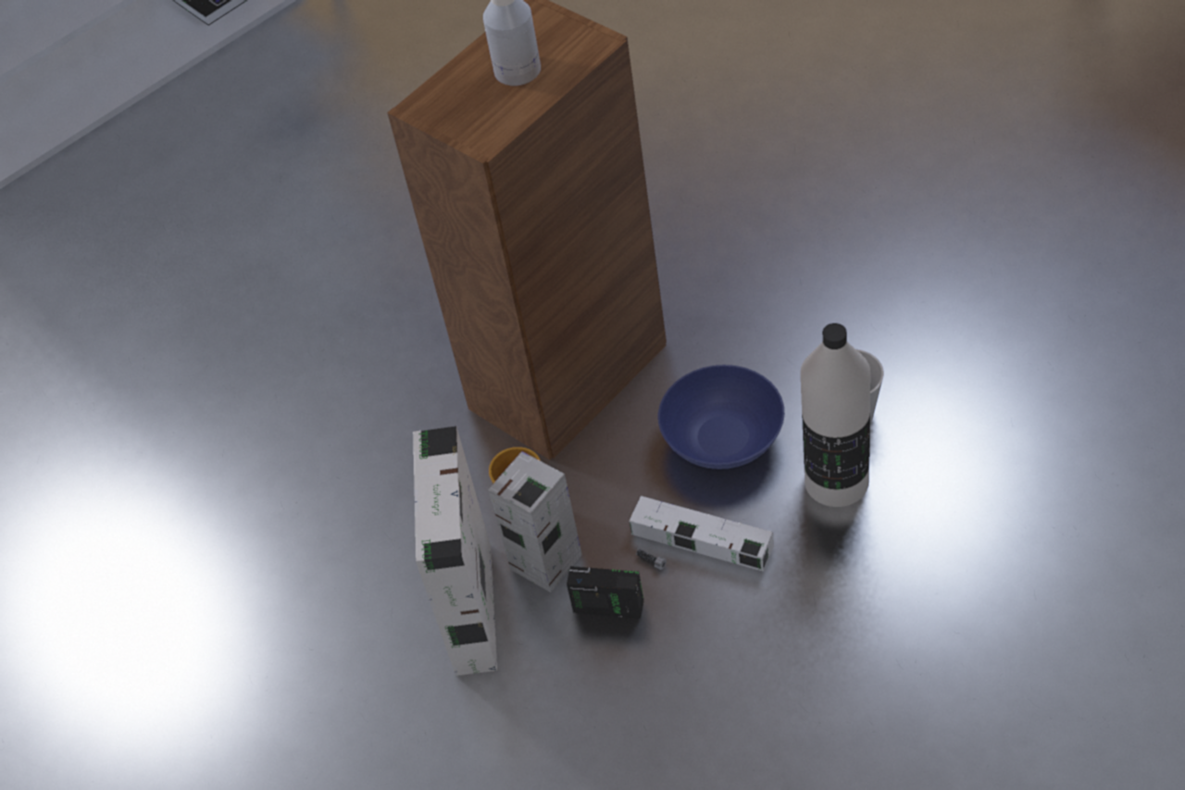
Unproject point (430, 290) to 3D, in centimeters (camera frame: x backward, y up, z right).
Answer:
(-275.7, 16.1, -24.9)

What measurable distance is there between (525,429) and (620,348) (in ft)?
0.579

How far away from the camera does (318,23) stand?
3193mm

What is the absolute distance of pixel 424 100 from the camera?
2161 millimetres

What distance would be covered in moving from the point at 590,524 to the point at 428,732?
36.7 cm

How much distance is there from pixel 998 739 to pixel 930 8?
136.6cm

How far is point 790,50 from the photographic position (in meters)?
3.004

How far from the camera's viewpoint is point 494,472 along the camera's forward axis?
241.2cm

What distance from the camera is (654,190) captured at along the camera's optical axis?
111.66 inches

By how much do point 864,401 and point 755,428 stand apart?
0.893ft

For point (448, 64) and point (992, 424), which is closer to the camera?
point (448, 64)

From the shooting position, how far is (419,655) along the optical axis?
2.351m

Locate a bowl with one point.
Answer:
[721, 415]

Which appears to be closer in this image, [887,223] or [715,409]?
[715,409]

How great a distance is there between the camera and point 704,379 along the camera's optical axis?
2534 mm

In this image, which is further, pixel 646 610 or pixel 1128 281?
pixel 1128 281

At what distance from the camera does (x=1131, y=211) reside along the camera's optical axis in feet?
8.831

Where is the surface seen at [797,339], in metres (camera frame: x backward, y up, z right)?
(-2.612, 0.081, 0.298)

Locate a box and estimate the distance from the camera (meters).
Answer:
[702,533], 2.379 meters
